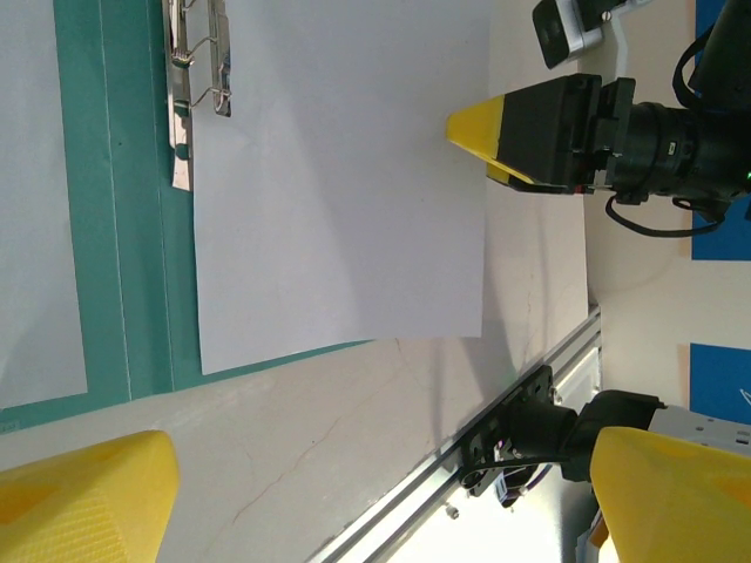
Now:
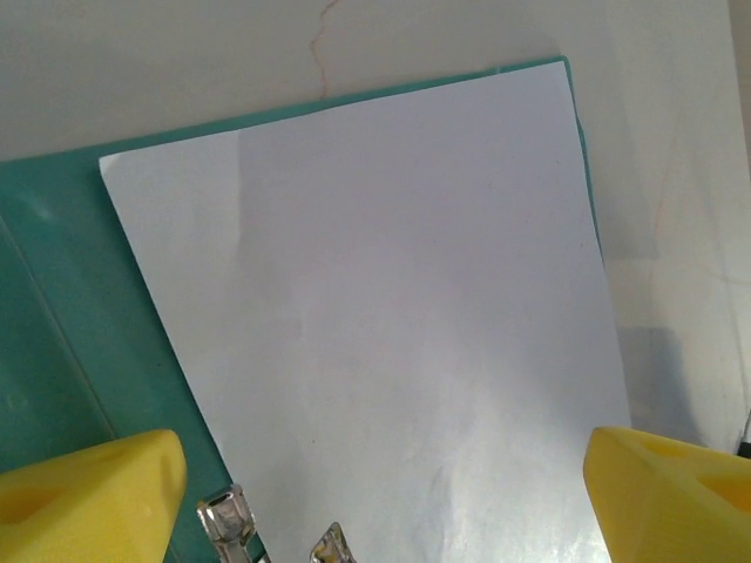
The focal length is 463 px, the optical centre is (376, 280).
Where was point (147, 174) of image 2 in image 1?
out of view
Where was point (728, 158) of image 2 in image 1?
hidden
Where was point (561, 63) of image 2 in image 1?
out of view
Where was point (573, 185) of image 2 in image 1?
[416, 28]
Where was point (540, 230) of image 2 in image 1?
[385, 26]
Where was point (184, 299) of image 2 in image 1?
out of view
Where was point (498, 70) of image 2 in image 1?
out of view
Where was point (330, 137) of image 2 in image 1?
out of view
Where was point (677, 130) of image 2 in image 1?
[515, 81]
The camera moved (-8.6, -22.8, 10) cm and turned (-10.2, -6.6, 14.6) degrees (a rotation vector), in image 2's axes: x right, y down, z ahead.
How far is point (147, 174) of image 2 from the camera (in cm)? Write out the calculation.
Match in image 1: out of view, so can't triangulate
Depth ~ 9.9 cm
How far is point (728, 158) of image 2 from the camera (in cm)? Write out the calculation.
Match in image 1: hidden, so can't triangulate
Depth ~ 42.7 cm
